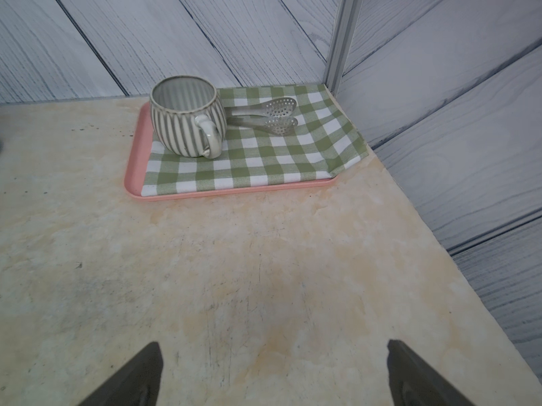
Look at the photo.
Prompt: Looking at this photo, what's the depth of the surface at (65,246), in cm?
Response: It's roughly 26.1 cm from the lens.

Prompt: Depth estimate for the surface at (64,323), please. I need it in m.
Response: The camera is 0.216 m from the surface at (64,323).

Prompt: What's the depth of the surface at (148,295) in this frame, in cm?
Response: The depth is 23.5 cm.

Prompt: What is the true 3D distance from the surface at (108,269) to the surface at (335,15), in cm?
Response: approx 56.0 cm

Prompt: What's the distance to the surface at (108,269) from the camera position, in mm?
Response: Maybe 249 mm.

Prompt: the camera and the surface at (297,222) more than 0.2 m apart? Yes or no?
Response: yes

